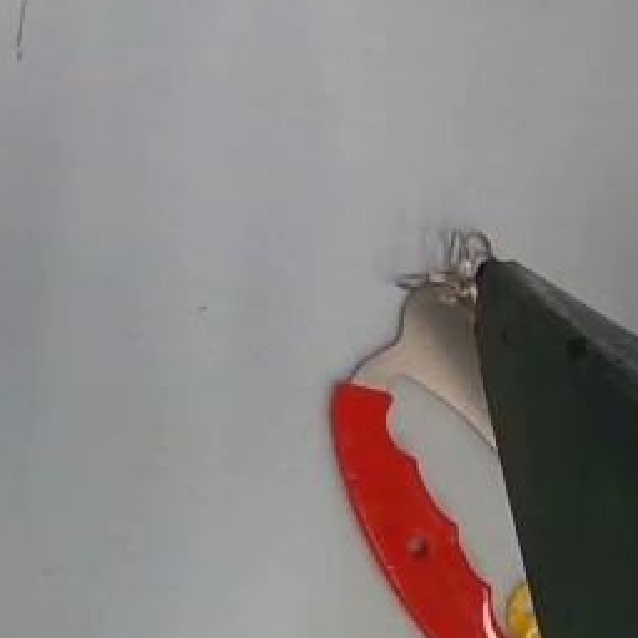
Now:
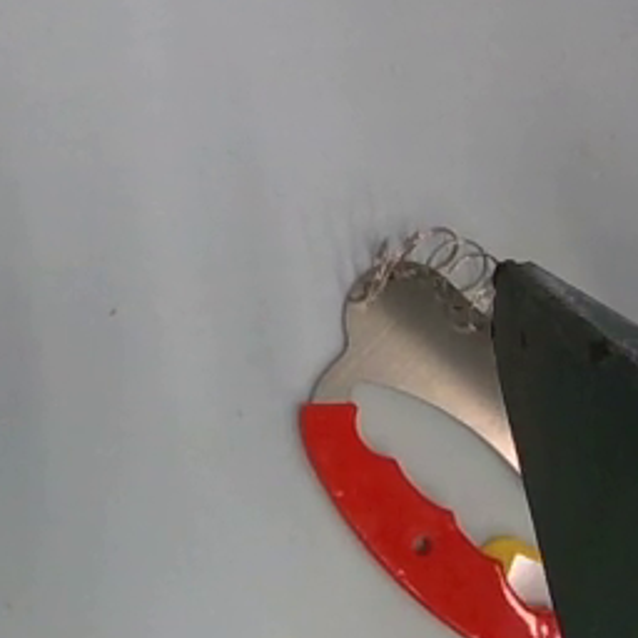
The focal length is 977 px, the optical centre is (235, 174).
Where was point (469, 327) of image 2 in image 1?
hidden
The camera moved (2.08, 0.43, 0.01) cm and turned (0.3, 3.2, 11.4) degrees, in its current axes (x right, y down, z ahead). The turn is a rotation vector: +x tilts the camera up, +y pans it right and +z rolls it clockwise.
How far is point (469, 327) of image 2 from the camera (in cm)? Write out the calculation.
In image 1: hidden, so can't triangulate
Estimated depth ≈ 34.6 cm
